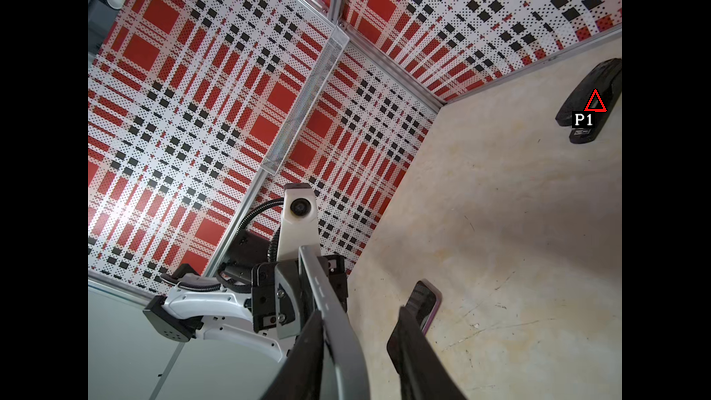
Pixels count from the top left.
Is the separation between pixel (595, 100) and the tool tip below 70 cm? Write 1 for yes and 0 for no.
1
